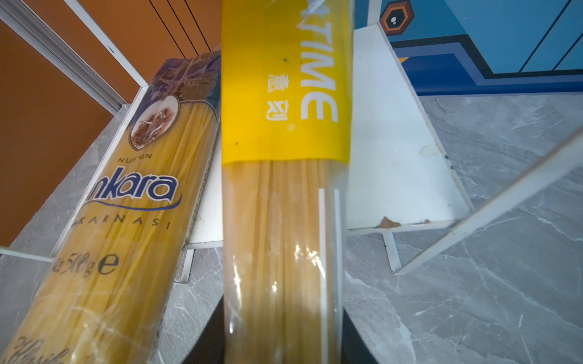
In the real scene, the surface at x=472, y=29 and the surface at x=165, y=108 are separated by 407mm, point to point.
Of the surface at x=472, y=29 and the surface at x=467, y=226, the more remote from the camera is the surface at x=472, y=29.
From where the picture was taken, the surface at x=68, y=290 is about 101mm away.
The surface at x=384, y=247 sits 255mm from the camera.
